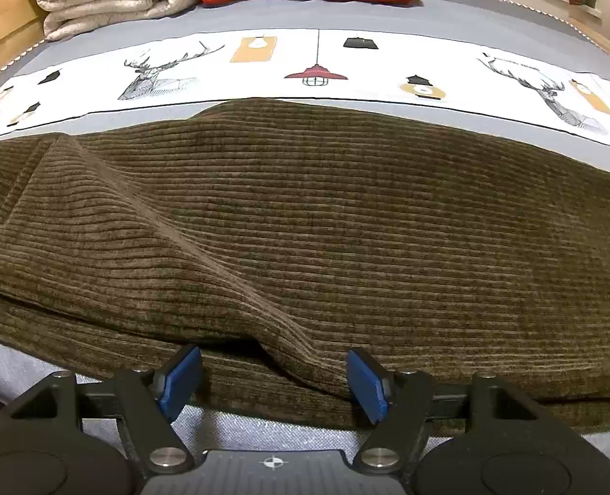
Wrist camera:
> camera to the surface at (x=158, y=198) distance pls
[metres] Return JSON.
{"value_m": 0.226}
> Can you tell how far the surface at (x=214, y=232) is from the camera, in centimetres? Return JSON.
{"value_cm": 20.8}
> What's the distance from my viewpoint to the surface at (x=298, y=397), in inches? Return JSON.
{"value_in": 5.3}
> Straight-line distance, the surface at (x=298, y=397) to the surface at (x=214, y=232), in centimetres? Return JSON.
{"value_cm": 11.4}
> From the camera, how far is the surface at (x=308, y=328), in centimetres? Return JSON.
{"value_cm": 17.0}
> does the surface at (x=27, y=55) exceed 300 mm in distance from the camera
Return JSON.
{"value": true}
